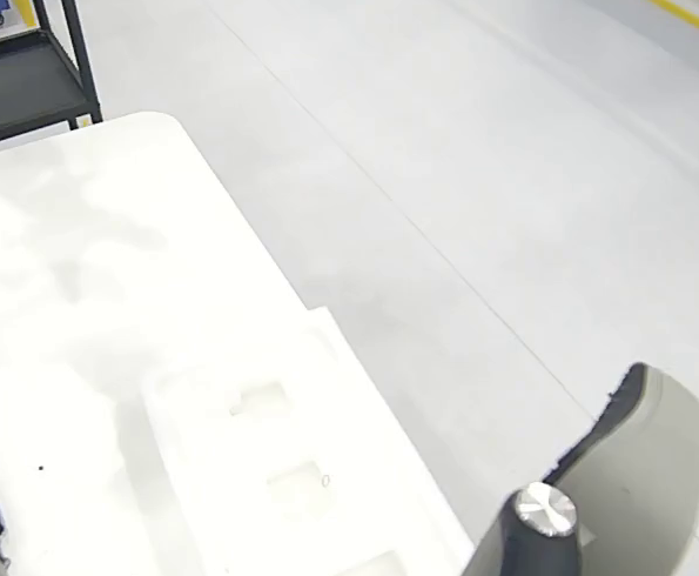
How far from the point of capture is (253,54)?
2.037 meters

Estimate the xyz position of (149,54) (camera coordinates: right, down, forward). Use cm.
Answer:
(-71.1, -81.7, 197.1)

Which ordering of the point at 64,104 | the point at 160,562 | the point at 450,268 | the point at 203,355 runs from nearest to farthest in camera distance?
the point at 160,562, the point at 203,355, the point at 64,104, the point at 450,268

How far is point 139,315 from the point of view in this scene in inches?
22.52

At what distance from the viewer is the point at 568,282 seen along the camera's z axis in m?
1.528

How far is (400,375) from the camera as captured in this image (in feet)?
4.183

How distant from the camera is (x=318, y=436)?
0.484 m

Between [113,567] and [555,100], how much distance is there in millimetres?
2054

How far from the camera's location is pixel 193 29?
2105 mm

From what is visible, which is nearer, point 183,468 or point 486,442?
point 183,468

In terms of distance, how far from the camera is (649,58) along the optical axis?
2.342 m

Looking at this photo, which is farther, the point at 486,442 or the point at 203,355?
the point at 486,442

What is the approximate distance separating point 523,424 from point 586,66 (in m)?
1.561

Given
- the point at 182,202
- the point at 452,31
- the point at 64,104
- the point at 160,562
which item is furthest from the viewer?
the point at 452,31

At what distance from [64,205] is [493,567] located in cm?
70.4

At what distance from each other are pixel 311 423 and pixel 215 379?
0.099 m

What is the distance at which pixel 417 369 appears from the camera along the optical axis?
1290mm

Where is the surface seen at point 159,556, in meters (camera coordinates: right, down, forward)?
(-0.159, 0.224, 0.427)

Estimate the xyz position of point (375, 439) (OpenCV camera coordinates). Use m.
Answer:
(0.019, 0.133, 0.486)

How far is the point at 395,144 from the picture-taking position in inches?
71.08

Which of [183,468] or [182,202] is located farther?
[182,202]

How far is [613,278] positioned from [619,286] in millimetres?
29

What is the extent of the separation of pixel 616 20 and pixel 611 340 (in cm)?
169.4
